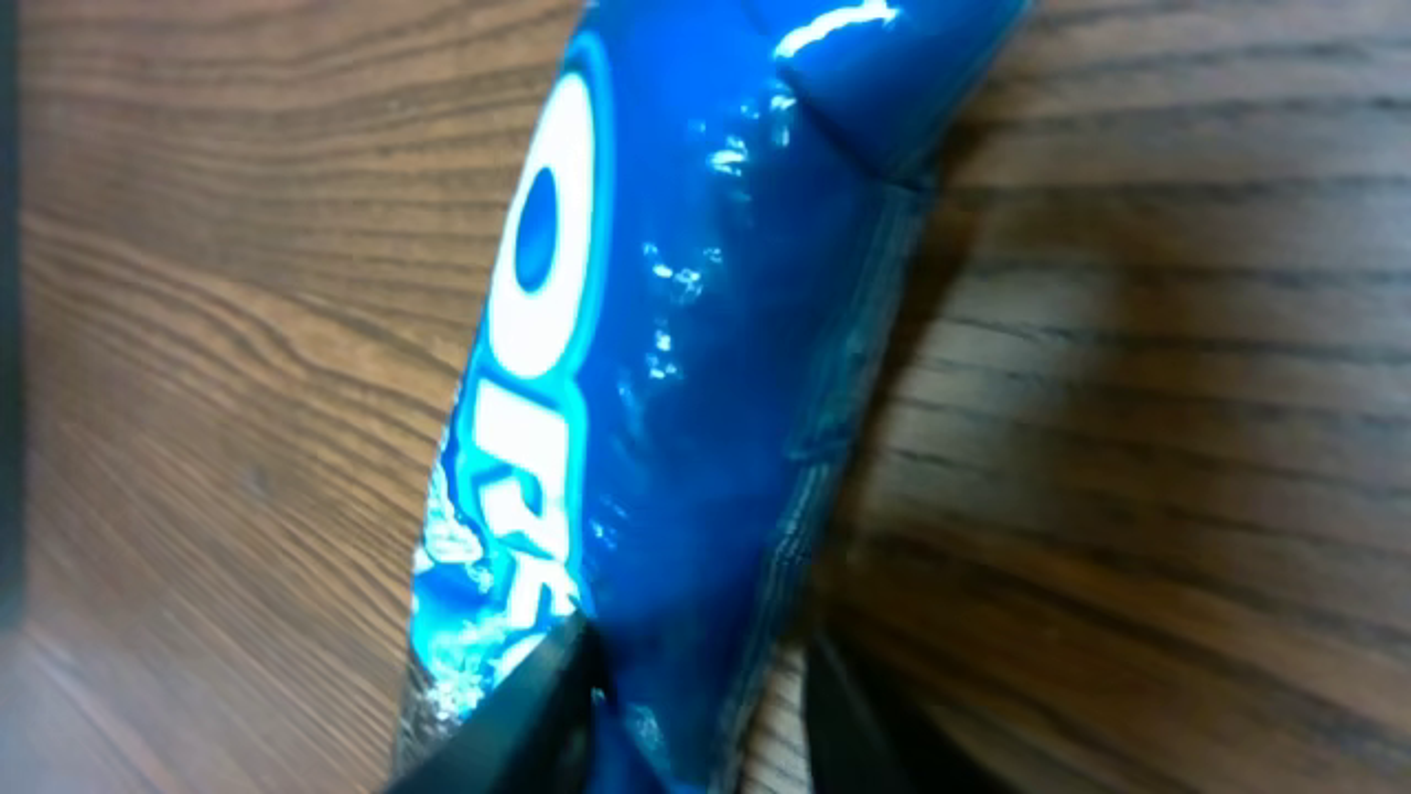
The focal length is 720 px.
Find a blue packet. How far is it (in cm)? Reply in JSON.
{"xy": [728, 190], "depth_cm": 6.3}
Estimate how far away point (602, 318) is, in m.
0.07
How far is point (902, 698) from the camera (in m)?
0.07
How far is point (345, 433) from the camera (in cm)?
15.6
